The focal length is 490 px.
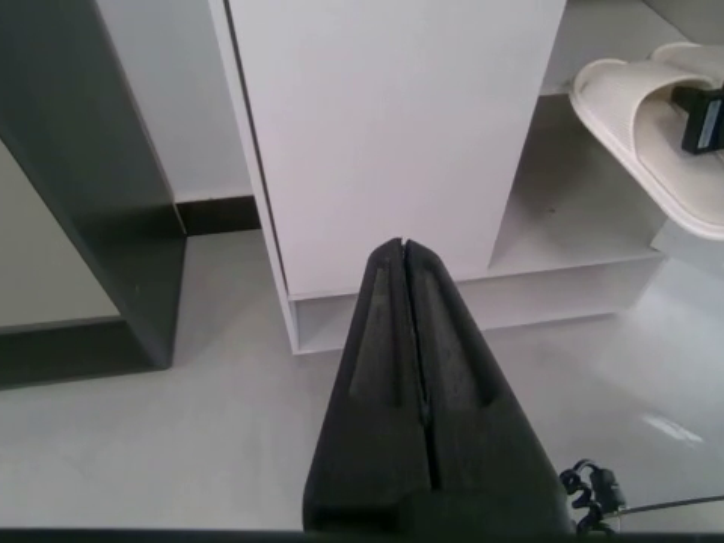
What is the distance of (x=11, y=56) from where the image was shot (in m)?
0.392

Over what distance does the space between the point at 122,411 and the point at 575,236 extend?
0.638 metres

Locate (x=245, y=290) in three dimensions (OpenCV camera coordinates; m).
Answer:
(-0.181, 0.030, 0.764)

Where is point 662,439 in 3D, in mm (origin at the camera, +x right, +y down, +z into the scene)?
(393, 220, 633)

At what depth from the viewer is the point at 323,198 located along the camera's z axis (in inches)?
19.03

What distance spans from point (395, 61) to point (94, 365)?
1.747 feet

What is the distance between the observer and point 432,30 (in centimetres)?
37.3

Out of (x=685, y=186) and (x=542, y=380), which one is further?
(x=542, y=380)

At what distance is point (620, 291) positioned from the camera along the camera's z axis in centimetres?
72.0

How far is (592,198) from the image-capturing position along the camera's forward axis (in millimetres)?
689

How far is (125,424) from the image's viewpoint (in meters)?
0.627

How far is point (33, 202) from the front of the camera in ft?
1.415

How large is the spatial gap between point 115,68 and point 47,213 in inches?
9.94

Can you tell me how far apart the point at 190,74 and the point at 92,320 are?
328mm

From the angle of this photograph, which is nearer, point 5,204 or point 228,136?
point 5,204

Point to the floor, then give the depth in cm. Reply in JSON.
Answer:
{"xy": [109, 438], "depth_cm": 61.6}

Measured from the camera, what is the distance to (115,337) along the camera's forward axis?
0.596 m
